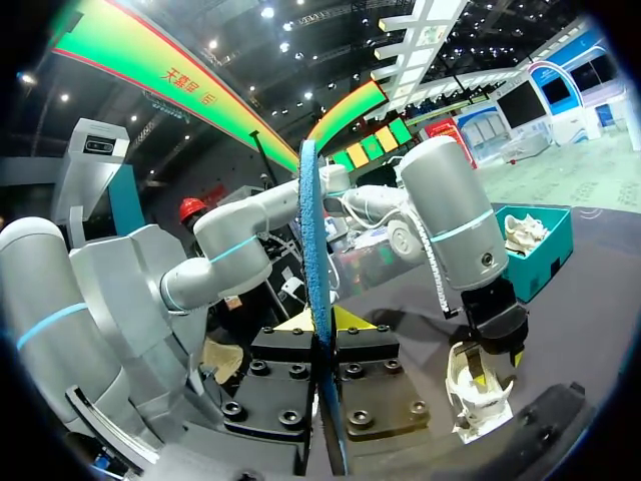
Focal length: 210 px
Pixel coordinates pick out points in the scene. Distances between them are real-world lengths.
Measured point to point, the spot at (x=349, y=302) and the spot at (x=334, y=122) are 24.7 feet apart.
The actual distance between the spot at (x=252, y=178) and the spot at (x=452, y=300) is close to 24.4 feet.
The distance between the lens and the spot at (x=237, y=196) is 17.3 feet.
The vector from the spot at (x=237, y=196) to the spot at (x=213, y=346) has a length of 13.8 feet.
Looking through the camera, the spot at (x=278, y=144) is about 23.8 feet away.
The camera sees the spot at (x=252, y=178) at a depth of 23.2 feet.
